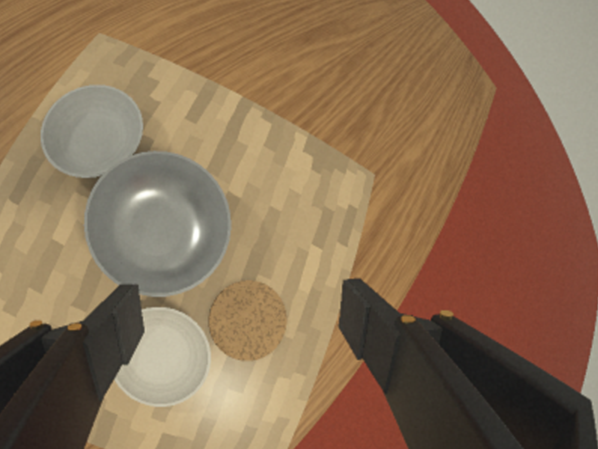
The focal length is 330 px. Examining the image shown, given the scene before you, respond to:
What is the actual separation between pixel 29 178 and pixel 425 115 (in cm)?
65.2

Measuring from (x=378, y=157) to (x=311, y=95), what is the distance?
140 mm

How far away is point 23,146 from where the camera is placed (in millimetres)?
262

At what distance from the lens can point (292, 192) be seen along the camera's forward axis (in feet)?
1.338

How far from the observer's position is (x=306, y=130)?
44.0 cm

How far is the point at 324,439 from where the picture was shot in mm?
1056

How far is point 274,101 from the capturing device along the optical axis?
42.7 cm

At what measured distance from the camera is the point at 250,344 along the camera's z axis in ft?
1.112

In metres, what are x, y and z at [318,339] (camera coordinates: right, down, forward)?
(0.027, 0.140, 0.383)

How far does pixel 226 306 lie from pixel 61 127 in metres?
0.275

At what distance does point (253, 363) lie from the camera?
0.340 meters

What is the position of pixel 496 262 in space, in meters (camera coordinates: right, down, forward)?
(1.254, 0.225, 1.799)

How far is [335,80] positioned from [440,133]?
0.255 meters

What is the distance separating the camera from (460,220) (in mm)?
1667

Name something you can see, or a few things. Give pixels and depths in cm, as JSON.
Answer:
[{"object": "coaster", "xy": [247, 320], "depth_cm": 34.3}, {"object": "bowl", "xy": [157, 223], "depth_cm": 31.8}]
